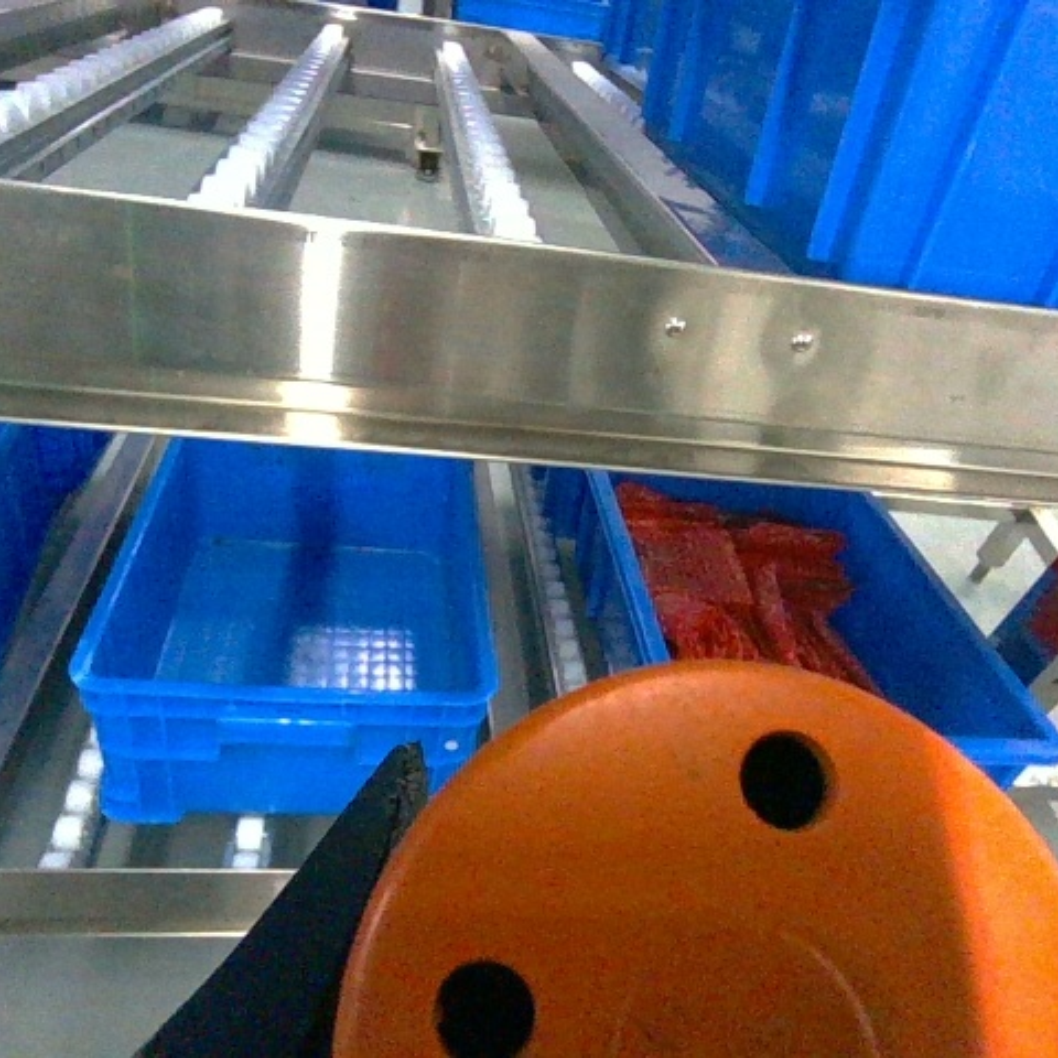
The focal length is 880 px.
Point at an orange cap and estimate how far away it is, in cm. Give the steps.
Location: (706, 884)
Endpoints: (391, 858), (1054, 858)
Apparent size = 1054 - 391 = 663 px
True size ≈ 5.3 cm
Distance = focal length × true size / apparent size = 880 × 5.3 / 663 = 7.0 cm
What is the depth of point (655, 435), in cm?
39.7
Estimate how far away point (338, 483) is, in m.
1.04
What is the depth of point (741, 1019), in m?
0.07
